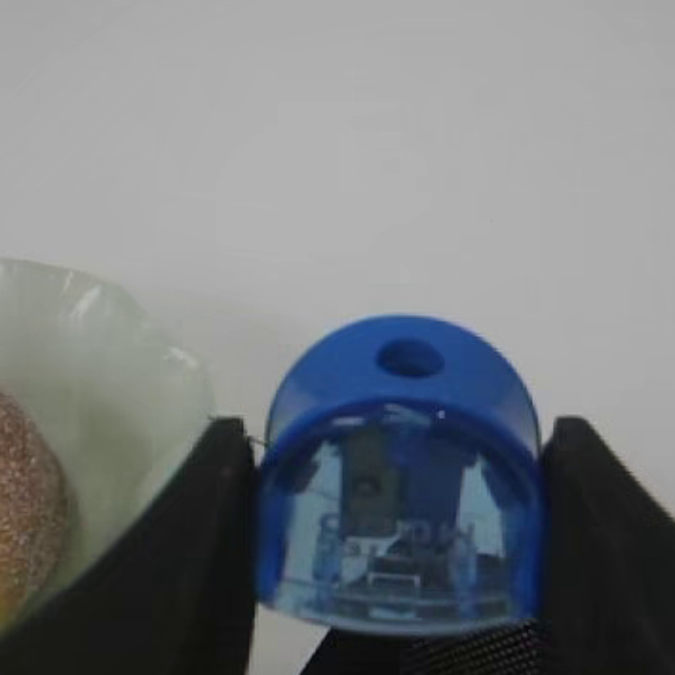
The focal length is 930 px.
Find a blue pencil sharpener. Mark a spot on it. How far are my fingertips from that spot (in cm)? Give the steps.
Where the fingertips would meet: pixel (394, 446), depth: about 12.1 cm
Blue pencil sharpener: pixel (402, 497), depth: about 11.0 cm
Forward = object depth - fingertip depth = 11.0 - 12.1 = -1.1 cm
Right of the fingertips: about 0.1 cm
Down from the fingertips: about 0.4 cm
Straight-line distance = sqrt(forward^2 + right^2 + down^2) = sqrt((-1.1)^2 + 0.1^2 + 0.4^2) = 1.2 cm
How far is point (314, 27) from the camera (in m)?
0.714
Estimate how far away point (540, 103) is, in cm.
63.1
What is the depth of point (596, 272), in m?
0.496
